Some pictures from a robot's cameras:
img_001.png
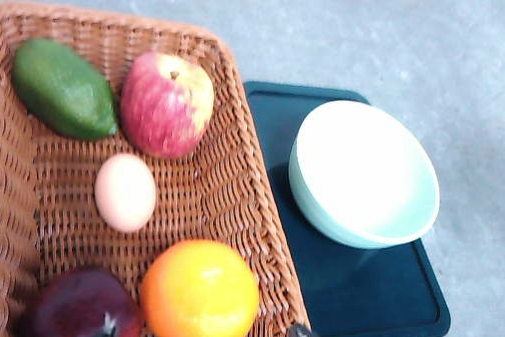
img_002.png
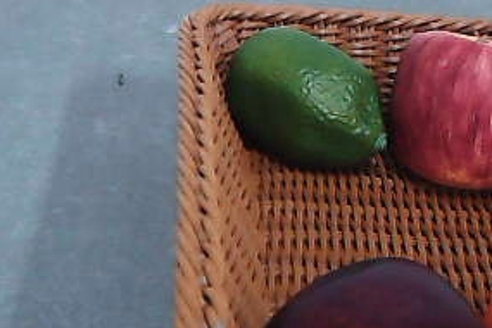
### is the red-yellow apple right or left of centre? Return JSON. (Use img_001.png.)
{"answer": "left"}

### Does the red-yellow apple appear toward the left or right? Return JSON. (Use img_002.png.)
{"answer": "right"}

